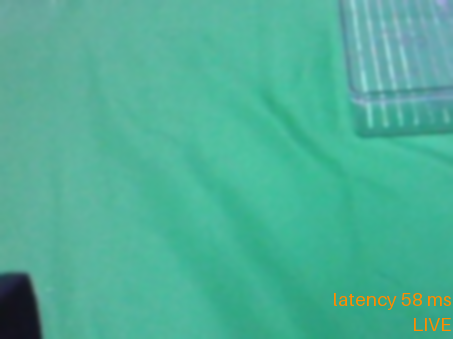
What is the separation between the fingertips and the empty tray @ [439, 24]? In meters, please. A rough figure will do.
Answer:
0.44
